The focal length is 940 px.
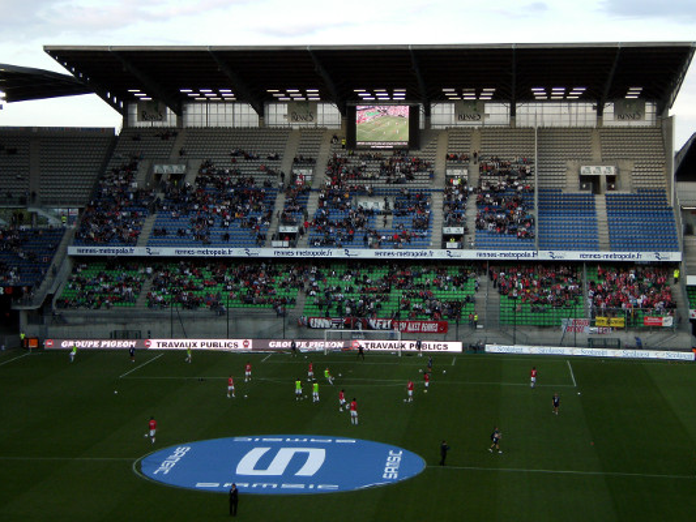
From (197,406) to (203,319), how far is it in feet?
71.3

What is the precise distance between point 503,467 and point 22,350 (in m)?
39.9

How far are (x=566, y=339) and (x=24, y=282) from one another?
132 feet

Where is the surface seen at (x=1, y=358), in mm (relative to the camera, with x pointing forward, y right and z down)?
(61739, -22560, 6343)

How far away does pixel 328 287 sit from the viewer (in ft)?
234

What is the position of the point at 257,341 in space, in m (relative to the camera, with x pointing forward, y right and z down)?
(64.14, -6.12, 5.46)

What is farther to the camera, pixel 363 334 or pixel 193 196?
pixel 193 196

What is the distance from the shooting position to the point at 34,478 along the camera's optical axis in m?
35.8

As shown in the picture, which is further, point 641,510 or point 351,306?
point 351,306

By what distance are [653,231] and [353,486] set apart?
45.2 meters

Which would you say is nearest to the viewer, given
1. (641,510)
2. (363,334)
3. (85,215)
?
(641,510)

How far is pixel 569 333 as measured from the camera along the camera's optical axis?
6445cm

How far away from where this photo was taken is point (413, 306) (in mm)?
68636

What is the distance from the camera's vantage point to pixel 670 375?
5509 centimetres

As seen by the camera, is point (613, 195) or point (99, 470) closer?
point (99, 470)

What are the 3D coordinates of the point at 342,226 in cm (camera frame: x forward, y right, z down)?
(7539, -42, -277)

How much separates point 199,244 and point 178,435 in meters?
34.2

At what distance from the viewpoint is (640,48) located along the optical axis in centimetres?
6919

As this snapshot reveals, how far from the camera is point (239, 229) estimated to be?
7617cm

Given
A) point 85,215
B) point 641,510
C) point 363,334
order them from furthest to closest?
point 85,215, point 363,334, point 641,510

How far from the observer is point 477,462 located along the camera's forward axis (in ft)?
122

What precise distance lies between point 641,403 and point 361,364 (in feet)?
59.0

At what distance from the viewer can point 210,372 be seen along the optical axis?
5641 centimetres
